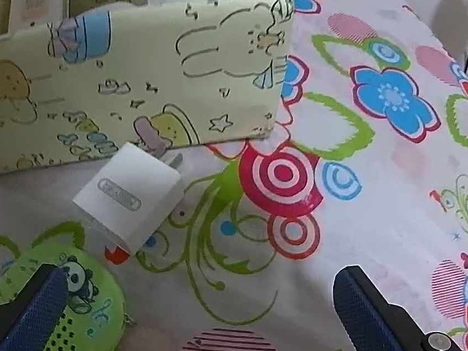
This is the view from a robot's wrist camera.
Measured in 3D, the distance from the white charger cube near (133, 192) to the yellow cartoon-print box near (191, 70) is 6.7cm.
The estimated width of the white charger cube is 4.3cm.
